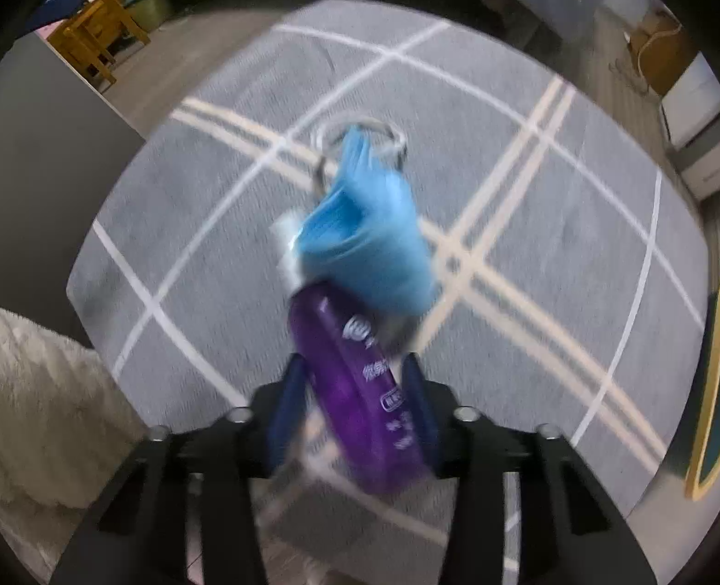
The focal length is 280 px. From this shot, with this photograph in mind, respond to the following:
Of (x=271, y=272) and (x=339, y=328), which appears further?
(x=271, y=272)

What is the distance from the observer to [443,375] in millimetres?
123

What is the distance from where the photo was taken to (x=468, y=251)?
0.434 feet

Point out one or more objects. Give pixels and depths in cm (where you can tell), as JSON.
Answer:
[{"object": "pale fluffy fabric", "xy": [38, 398]}, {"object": "blue face mask", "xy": [366, 241], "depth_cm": 9.1}, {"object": "purple bottle", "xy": [357, 388], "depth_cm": 10.0}, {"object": "wooden chair", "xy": [98, 36]}]

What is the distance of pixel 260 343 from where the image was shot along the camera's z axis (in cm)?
12.9

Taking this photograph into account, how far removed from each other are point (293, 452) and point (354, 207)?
0.368 ft

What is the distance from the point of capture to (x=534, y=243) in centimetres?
13.1

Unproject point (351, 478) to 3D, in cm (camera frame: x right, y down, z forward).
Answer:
(-0.4, 8.8, 11.4)

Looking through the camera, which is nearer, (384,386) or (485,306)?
(384,386)

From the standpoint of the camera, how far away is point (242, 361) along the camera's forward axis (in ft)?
0.42

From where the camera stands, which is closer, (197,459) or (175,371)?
(197,459)

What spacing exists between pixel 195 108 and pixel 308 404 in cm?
22.6

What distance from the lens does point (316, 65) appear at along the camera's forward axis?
0.16m

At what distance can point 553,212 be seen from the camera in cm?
13.3

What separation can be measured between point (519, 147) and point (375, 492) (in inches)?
8.32

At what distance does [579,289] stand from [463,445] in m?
0.12

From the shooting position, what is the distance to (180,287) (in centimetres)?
13.5

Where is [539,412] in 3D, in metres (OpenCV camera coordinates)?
(0.093, 0.062, 0.115)
